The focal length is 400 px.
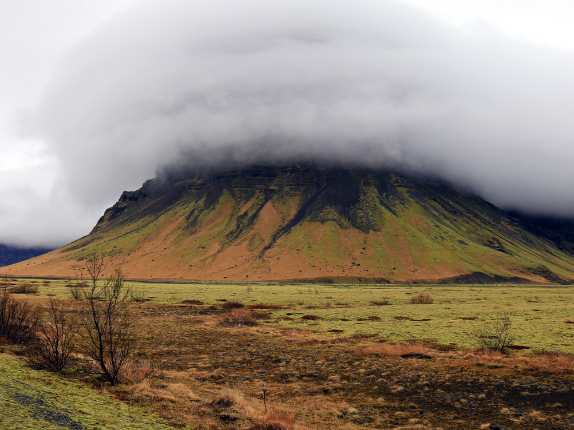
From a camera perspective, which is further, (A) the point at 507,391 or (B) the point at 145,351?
(B) the point at 145,351

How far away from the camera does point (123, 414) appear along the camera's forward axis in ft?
52.7

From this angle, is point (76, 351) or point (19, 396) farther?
point (76, 351)

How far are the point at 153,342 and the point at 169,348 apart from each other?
3576 millimetres

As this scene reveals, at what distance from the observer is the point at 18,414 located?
40.7 feet

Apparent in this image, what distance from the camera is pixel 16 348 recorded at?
2571 cm

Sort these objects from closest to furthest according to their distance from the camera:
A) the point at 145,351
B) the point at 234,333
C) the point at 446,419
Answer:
1. the point at 446,419
2. the point at 145,351
3. the point at 234,333

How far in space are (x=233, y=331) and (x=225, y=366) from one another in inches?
682

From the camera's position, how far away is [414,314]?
63898 mm

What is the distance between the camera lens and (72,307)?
69.0m

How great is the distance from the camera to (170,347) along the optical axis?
39854 millimetres

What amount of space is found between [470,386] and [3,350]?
28.2 meters

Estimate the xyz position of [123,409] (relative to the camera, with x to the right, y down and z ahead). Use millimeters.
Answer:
(-6641, 7905, 17051)

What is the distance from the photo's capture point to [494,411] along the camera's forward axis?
21485 mm

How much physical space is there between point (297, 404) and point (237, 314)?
143ft

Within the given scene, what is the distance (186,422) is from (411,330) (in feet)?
114

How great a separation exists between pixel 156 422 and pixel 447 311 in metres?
60.4

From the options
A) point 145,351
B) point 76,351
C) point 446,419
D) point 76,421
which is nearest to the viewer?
point 76,421

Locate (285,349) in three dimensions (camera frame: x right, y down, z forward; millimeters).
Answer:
(-87, 12767, 38816)

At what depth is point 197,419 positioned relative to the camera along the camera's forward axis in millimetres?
17298

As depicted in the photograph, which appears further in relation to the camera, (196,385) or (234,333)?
(234,333)

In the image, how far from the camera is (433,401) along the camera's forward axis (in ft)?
78.4

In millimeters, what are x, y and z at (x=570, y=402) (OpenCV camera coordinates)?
(15217, 10036, 21818)
